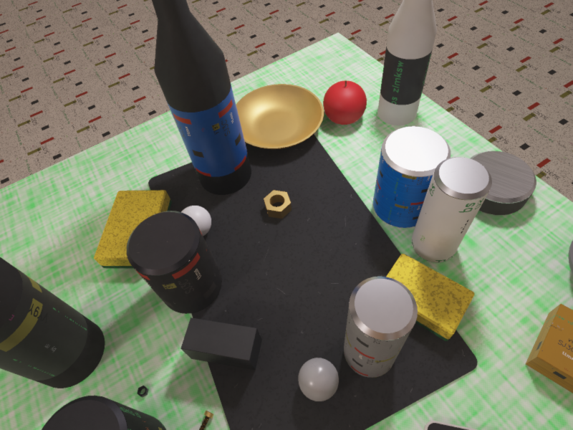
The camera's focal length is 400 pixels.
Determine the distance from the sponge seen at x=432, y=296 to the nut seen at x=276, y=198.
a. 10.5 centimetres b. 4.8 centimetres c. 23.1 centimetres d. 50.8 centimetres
c. 23.1 centimetres
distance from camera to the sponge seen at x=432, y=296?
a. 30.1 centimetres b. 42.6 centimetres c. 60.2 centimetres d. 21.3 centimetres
b. 42.6 centimetres
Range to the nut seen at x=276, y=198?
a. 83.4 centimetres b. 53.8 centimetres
b. 53.8 centimetres
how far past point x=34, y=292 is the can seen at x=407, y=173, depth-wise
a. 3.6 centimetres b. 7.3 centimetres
b. 7.3 centimetres
